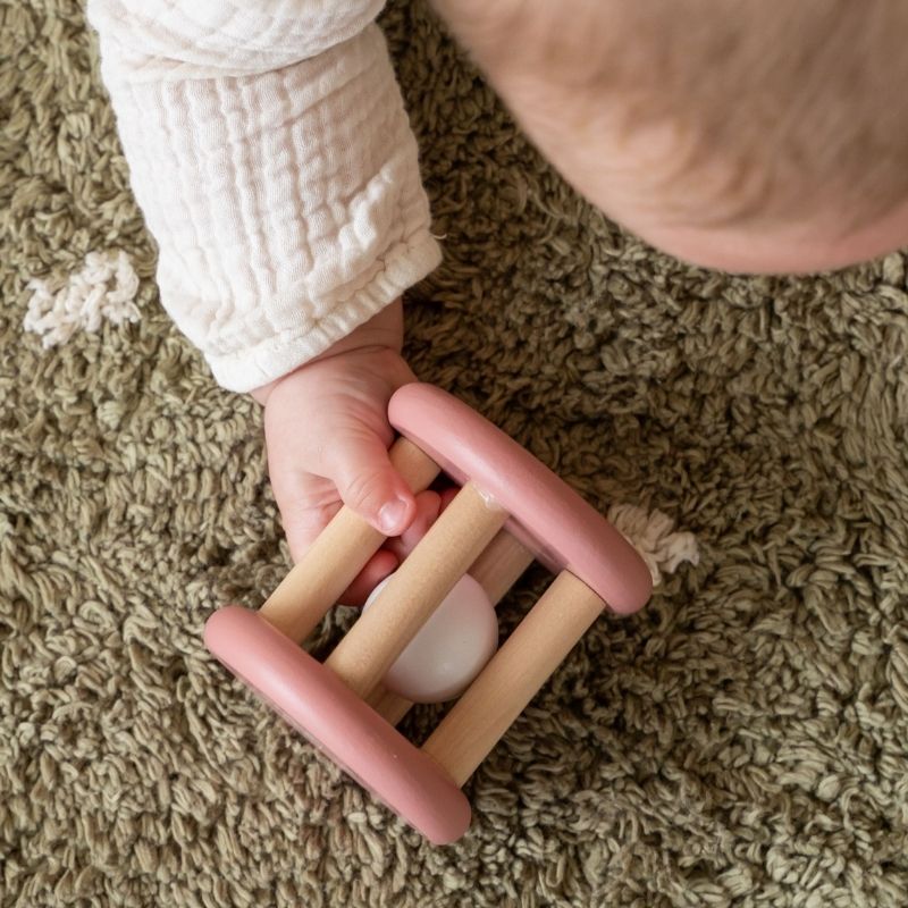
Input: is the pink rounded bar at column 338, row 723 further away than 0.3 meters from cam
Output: yep
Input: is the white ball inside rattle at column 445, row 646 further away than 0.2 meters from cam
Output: yep
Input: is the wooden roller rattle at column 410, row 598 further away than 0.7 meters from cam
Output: nope
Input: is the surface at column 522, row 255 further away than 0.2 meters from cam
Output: yep
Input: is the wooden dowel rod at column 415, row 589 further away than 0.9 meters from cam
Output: nope
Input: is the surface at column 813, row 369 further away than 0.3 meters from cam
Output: yep
